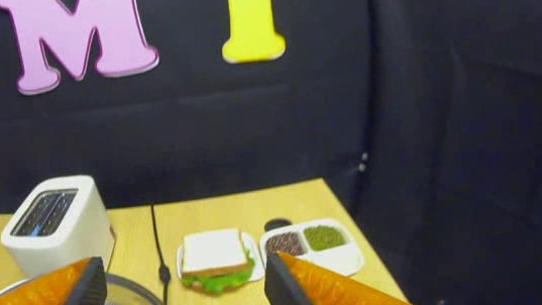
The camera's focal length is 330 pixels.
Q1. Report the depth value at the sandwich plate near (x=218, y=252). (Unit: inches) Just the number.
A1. 20.2

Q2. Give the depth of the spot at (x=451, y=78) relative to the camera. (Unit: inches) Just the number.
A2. 27.1

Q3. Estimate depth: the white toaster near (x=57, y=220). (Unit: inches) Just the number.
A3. 16.7

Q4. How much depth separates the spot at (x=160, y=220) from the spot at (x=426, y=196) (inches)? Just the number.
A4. 6.6

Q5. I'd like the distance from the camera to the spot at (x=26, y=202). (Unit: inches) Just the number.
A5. 18.0

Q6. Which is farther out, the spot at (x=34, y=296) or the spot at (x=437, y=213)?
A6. spot at (x=437, y=213)

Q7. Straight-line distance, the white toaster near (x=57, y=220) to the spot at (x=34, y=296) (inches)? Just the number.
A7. 16.8

